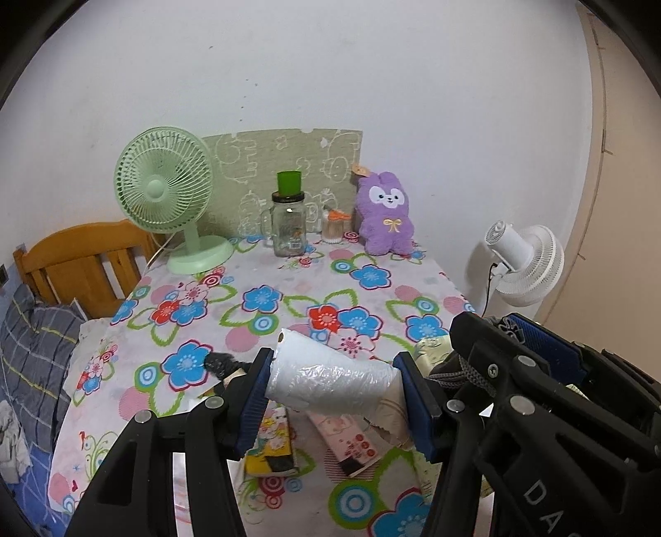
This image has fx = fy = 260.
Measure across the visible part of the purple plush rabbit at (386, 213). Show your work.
Actual size ≈ 11.3 cm
Opposite edges: (361, 217), (408, 211)
Apparent size = √((408 − 361)² + (217 − 211)²) = 47 px
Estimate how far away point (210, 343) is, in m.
0.34
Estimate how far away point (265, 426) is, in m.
0.23
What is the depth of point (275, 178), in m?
0.59
